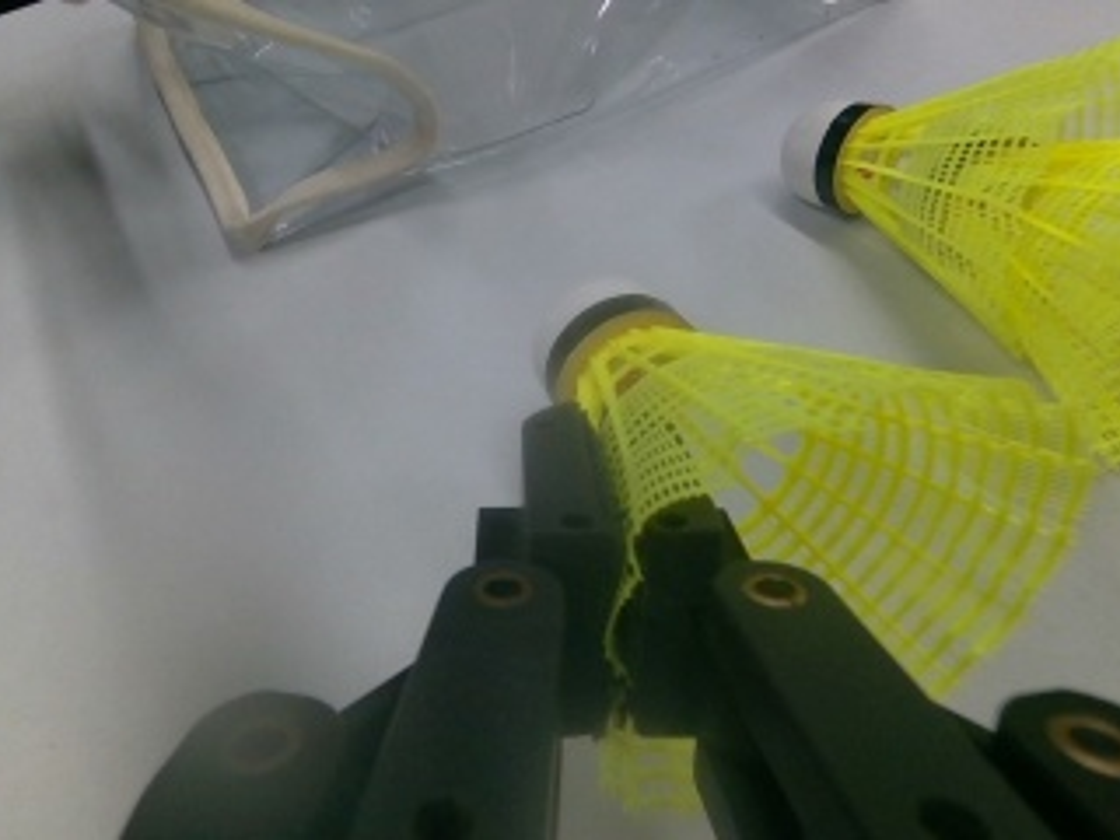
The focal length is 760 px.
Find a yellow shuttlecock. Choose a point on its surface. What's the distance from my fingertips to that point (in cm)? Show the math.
Where the fingertips would meet: at (583, 477), depth ≈ 11.2 cm
Yellow shuttlecock: at (1048, 183), depth ≈ 13.6 cm
Ahead = object depth - fingertip depth = 13.6 - 11.2 = 2.4 cm
Right of the fingertips ≈ 8.6 cm
Down from the fingertips ≈ -5.1 cm
Straight-line distance = sqrt(ahead^2 + right^2 + down^2) = sqrt(2.4^2 + 8.6^2 + (-5.1)^2) = 10.3 cm
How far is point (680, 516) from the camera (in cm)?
8.3
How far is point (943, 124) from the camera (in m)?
0.159
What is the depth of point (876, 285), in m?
0.183
